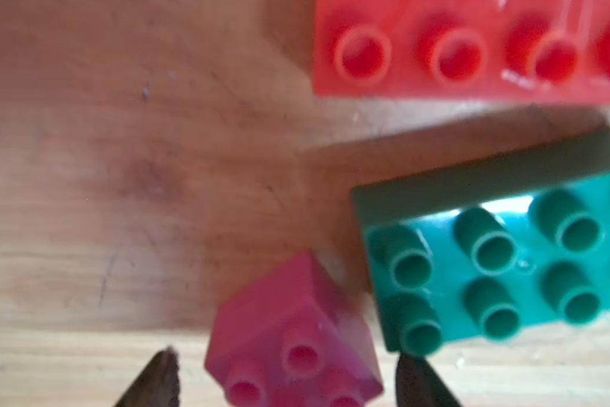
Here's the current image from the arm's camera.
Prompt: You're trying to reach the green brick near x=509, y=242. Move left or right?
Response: right

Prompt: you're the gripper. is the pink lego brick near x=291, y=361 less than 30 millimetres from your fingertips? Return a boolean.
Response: True

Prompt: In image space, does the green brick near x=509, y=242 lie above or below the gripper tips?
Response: Above

